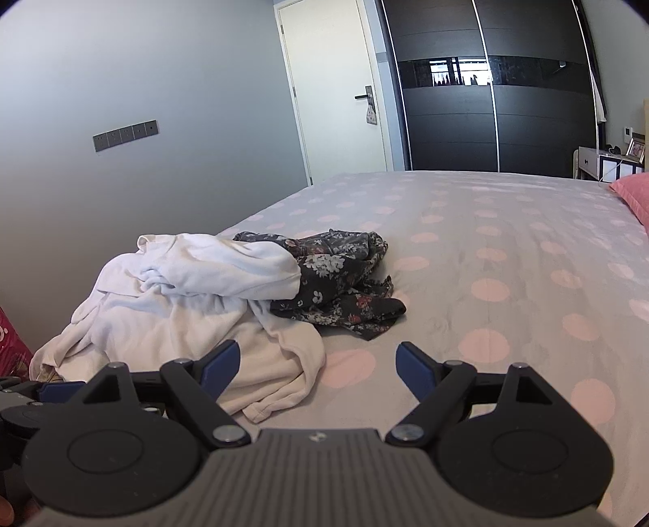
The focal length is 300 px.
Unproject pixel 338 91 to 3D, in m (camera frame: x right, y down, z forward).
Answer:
(0.117, -1.455, 2.115)

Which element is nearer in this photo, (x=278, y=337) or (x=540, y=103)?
(x=278, y=337)

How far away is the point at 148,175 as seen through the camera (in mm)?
1401

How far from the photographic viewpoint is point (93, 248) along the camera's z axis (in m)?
1.201

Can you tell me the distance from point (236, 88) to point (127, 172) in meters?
0.983

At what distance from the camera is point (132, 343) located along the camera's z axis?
323 mm

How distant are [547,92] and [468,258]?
204.2 centimetres

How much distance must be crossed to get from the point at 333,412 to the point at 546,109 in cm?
242.1

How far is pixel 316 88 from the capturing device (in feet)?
7.129

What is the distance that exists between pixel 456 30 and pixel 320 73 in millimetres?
1149

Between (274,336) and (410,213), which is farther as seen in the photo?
(410,213)

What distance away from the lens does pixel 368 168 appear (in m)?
2.347

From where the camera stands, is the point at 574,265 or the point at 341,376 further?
the point at 574,265

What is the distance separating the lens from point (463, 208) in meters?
0.857

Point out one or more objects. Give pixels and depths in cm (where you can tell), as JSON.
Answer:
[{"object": "pink pillow", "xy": [632, 194]}, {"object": "bed", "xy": [506, 251], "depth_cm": 57.1}]

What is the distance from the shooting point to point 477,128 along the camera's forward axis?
187.0 centimetres

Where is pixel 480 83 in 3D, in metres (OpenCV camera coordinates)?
(1.144, -1.398, 1.697)

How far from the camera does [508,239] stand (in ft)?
2.036
